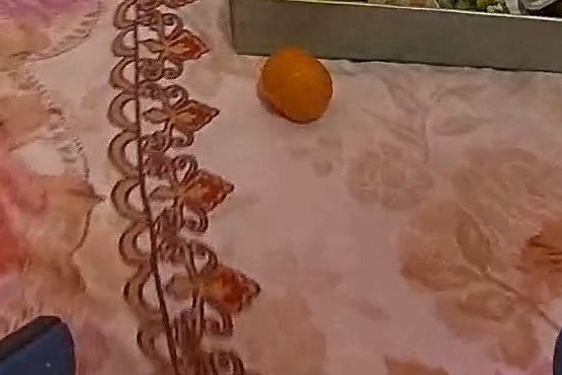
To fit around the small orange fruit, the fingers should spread 0.034 meters.
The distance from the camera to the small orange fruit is 0.334 meters.
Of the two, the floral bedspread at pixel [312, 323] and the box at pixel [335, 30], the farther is the box.
